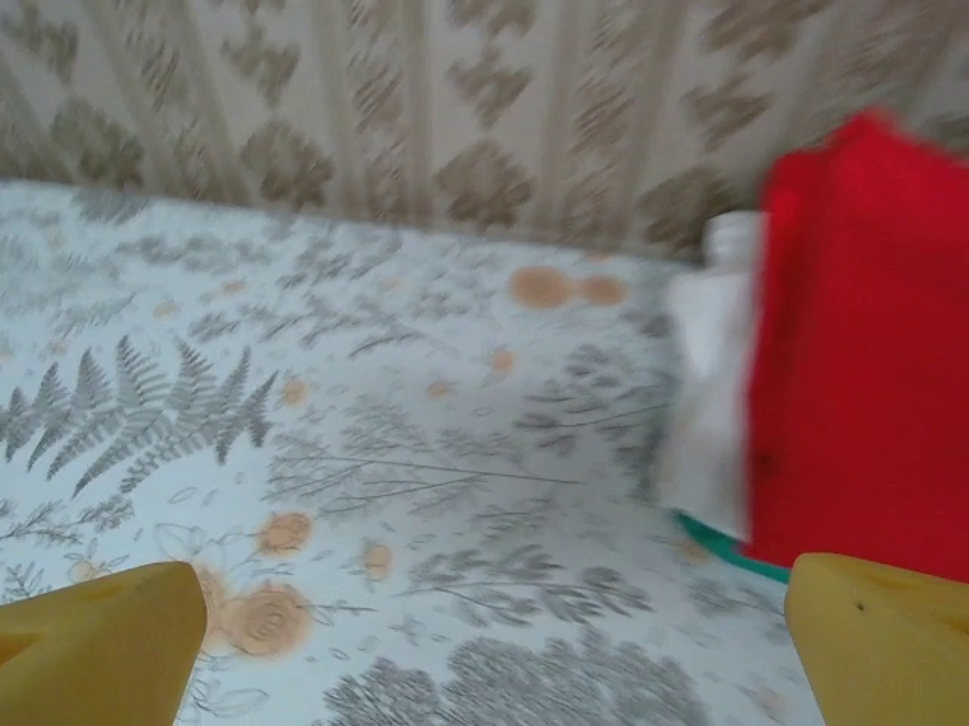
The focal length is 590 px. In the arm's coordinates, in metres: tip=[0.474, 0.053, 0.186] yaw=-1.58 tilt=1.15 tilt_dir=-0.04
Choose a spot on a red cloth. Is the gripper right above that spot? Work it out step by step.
Red cloth: at (859, 378)
Spot straight below the gripper: below the image
Error right in the image: about 0.144 m
Error up in the image: about 0.104 m
Image right, in the arm's axes = (cos(yaw), sin(yaw)) = (cos(-1.58), sin(-1.58)) = (-0.009, -1.000)
Image up, in the arm's axes = (-sin(yaw), cos(yaw)) = (1.000, -0.009)
Move = error right * image right + error up * image up = 0.144 * (-0.009, -1.000) + 0.104 * (1.000, -0.009) = (0.103, -0.145) m
New position = tip + move = (0.474, 0.053) + (0.103, -0.145) = (0.577, -0.092) m
Distance to move = sqrt(0.103^2 + (-0.145)^2) = 0.178 m
Lined up (within 0.02 m)? 0.178 >= 0.02, so no
